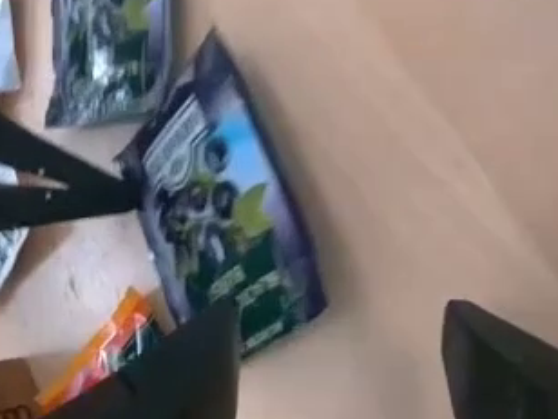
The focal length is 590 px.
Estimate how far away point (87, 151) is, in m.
0.196
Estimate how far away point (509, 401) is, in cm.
8.0
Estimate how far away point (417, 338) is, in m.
0.125
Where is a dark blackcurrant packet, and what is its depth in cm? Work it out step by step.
Pixel: (229, 242)
Edge pixels: (166, 101), (271, 342)
Size in the image = √((271 - 166)² + (342 - 101)²) = 263 px
Physical size ≈ 7.4 cm
Distance from the camera = focal length · physical size / size in the image = 590 · 7.4 / 263 = 16.6 cm
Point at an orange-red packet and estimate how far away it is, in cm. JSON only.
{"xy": [129, 334], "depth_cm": 18.2}
